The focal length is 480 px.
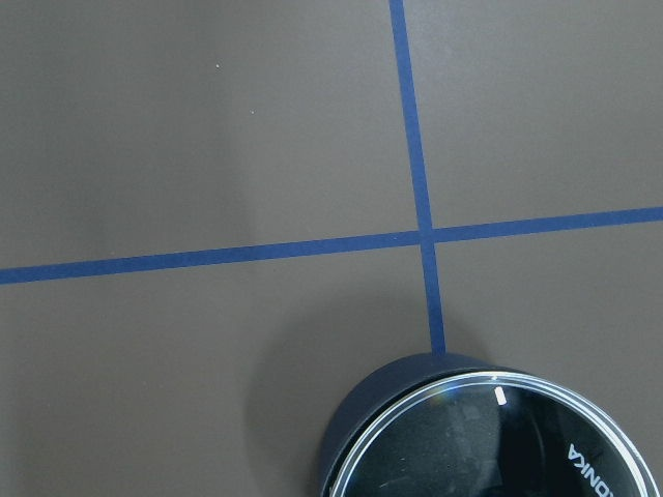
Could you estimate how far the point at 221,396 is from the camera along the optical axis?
12.81 inches

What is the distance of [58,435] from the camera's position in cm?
31.8

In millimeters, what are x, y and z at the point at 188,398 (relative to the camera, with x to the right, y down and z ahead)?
(-97, 100, 324)

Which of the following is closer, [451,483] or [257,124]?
[451,483]

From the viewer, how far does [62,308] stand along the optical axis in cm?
32.2

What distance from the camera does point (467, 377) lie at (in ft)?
0.809

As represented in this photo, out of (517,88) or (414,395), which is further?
(517,88)

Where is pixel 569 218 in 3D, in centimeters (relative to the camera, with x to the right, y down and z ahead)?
(17.1, -2.3, 34.5)

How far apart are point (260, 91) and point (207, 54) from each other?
4.5 cm

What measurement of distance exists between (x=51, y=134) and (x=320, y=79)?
0.188 metres

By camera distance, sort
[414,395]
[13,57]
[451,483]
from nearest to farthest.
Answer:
[414,395]
[451,483]
[13,57]

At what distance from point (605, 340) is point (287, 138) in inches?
10.53

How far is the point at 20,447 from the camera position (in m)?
0.317

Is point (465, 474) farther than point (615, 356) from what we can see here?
No

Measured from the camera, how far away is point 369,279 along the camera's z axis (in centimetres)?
33.5

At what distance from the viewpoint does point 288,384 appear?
32.8 centimetres

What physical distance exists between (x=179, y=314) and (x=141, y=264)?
43 millimetres

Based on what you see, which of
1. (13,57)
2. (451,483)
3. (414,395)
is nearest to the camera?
(414,395)

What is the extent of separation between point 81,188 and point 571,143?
34.6 centimetres

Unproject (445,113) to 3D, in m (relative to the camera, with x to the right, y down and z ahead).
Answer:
(0.082, -0.098, 0.343)

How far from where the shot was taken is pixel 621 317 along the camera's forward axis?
1.129ft

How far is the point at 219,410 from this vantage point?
0.325 meters

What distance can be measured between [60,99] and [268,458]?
283 millimetres
